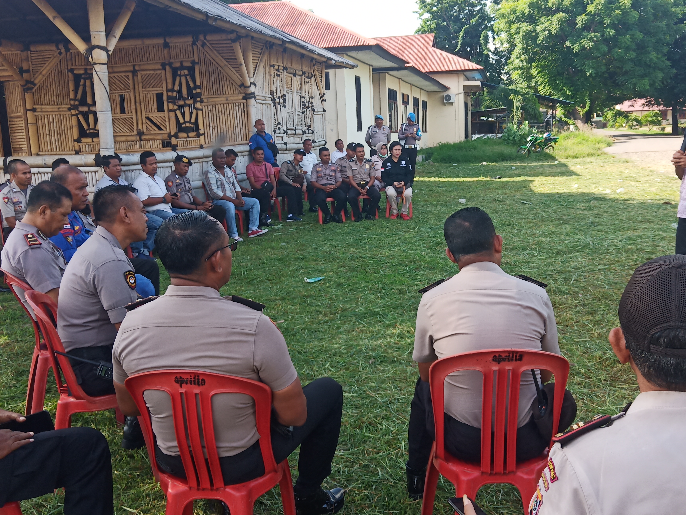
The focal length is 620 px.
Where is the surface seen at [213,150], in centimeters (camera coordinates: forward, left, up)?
(974, 200, 166)

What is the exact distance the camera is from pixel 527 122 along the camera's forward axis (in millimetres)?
25921

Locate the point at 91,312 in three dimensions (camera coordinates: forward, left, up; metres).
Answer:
(3.09, 1.22, -0.27)

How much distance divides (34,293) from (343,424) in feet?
5.69

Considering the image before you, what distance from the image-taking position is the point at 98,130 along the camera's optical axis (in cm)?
998

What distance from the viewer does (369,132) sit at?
16440mm

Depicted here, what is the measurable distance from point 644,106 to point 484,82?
22868 mm

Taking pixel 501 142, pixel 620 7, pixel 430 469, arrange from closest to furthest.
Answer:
pixel 430 469 < pixel 501 142 < pixel 620 7

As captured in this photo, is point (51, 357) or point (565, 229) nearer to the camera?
point (51, 357)

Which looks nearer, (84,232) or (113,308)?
(113,308)

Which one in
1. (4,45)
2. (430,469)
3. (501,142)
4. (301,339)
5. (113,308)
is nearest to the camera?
(430,469)

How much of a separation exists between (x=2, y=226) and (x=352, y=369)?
183 inches

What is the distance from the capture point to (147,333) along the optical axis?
6.99 feet

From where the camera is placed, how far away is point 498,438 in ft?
7.05

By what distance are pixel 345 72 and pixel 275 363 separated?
16419 millimetres

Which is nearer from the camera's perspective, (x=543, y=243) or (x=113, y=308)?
(x=113, y=308)

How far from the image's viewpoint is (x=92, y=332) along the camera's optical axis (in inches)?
122

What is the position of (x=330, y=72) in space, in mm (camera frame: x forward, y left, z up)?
(17429, 337, 5193)

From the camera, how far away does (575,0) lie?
32.5 meters

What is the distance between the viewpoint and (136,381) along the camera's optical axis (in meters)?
2.09

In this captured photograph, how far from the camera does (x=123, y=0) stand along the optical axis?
8.79 metres

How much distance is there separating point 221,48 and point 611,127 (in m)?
52.9

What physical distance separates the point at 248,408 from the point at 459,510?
869 mm
